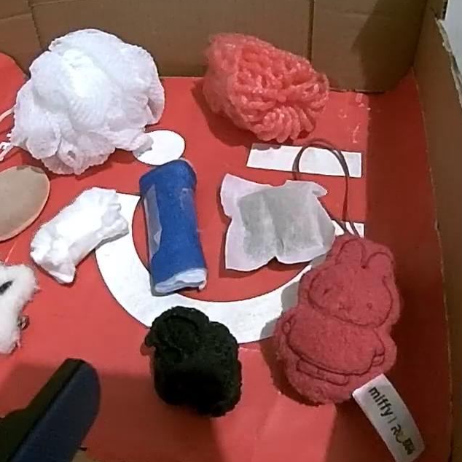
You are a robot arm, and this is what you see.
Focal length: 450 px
Question: Cropping in from just one edge, from which edge, bottom or top, would the blue roll survive longer than the black pompom?
Answer: bottom

Question: Would the pink plush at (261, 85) need a longer hook than the black pompom to pull it in to the camera?
Answer: yes

Question: Would an on-camera flash light the pink plush less strongly than the black pompom?
Answer: yes

Question: Told to pick the object farther left in the photo, which should the robot choose: the blue roll or the pink plush?
Answer: the blue roll

